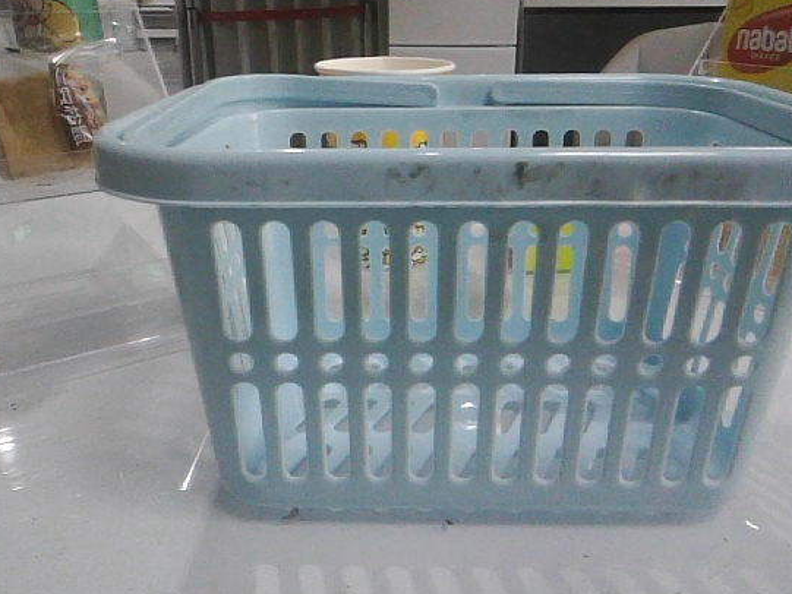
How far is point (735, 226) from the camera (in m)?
0.272
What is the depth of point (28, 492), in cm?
36.7
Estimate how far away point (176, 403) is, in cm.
44.7
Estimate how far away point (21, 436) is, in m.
0.411
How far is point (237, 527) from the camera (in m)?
0.344
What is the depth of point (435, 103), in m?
0.450
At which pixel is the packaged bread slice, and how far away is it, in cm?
(44, 100), 53.2 cm
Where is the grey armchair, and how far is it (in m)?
(685, 47), 1.639 m
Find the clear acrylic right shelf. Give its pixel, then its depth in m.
(713, 50), 0.656 m
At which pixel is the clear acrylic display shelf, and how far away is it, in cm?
(54, 288), 61.4 cm
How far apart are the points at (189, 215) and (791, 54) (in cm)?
55.4
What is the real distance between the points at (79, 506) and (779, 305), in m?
0.334
